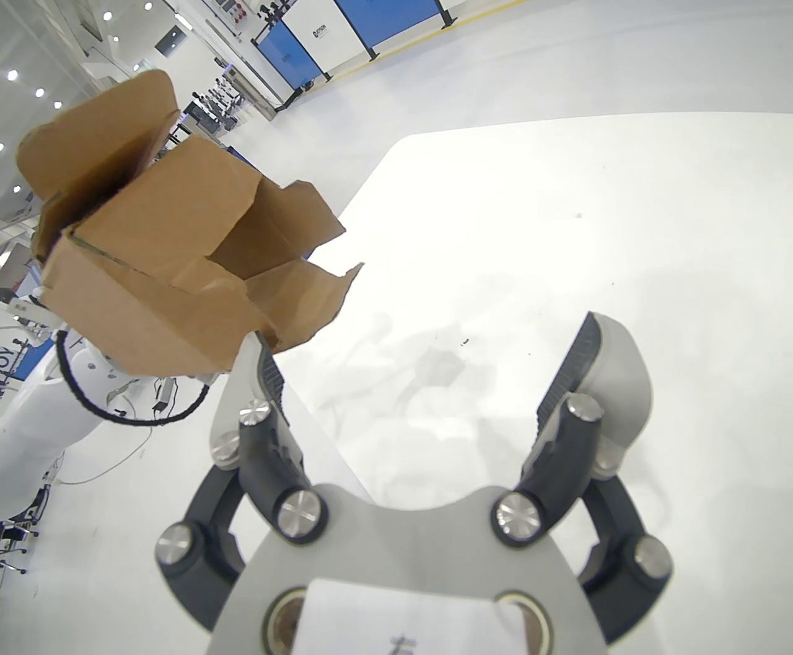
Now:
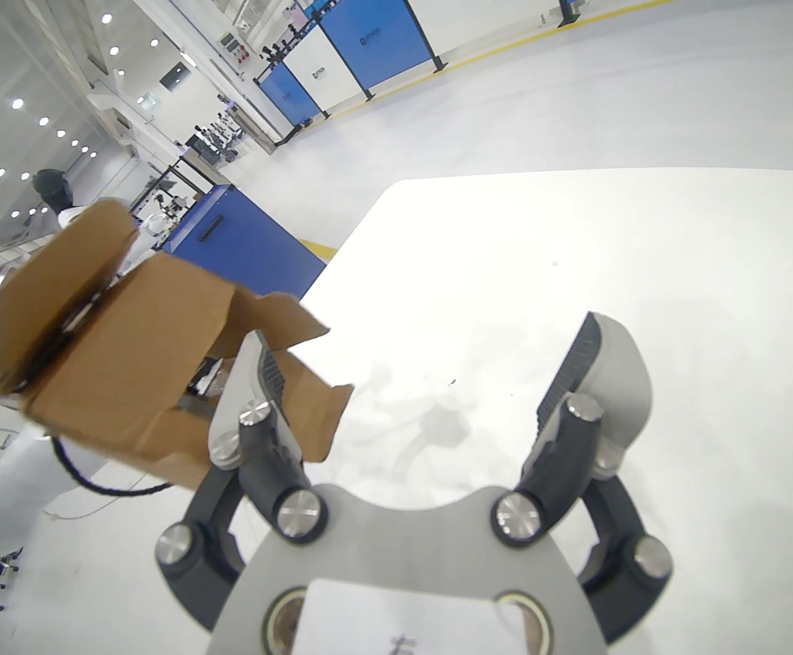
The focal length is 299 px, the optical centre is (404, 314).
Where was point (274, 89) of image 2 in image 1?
[272, 50]
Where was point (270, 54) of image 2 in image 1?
[268, 14]
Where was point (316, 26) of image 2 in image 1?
out of view
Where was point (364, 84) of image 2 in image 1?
[368, 42]
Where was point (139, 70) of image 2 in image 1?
[134, 35]
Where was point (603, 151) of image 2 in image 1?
[621, 108]
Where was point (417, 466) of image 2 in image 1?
[422, 417]
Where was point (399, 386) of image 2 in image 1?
[404, 339]
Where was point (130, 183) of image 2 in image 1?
hidden
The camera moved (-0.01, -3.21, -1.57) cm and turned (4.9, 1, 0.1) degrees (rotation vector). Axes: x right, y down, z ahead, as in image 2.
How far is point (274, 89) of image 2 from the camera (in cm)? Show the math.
In image 1: (272, 50)
Lens distortion: too large to triangulate
Depth ≈ 480.8 cm
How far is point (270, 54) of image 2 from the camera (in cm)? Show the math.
In image 1: (268, 14)
Lens distortion: too large to triangulate
Depth ≈ 436.1 cm
